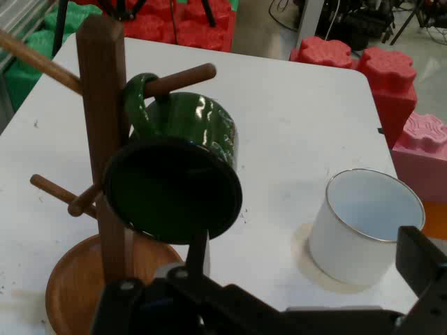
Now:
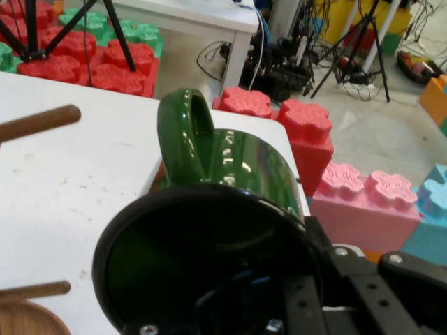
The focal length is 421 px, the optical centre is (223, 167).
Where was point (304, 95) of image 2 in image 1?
[383, 41]
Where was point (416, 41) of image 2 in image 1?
out of view
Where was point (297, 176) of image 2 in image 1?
[379, 127]
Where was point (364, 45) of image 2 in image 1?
out of view
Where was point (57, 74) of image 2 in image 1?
[144, 33]
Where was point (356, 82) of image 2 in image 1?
[441, 25]
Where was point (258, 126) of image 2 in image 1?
[337, 77]
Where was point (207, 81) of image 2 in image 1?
[280, 31]
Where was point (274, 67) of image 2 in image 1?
[351, 13]
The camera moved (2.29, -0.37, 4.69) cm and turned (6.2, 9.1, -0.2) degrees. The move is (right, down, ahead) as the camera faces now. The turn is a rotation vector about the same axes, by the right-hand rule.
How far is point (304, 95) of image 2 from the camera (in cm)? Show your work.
Same point in image 1: (383, 41)
Lens distortion: small
With the camera's turn undone = (383, 41) rotated by (-6.2, -9.1, 0.2) degrees = (308, 94)
Shift in x = 308 − 304 = 4 px, too small to triangulate
Depth ≈ 246.0 cm
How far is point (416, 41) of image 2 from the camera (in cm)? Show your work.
Same point in image 1: out of view, so can't triangulate
Depth ≈ 386.3 cm
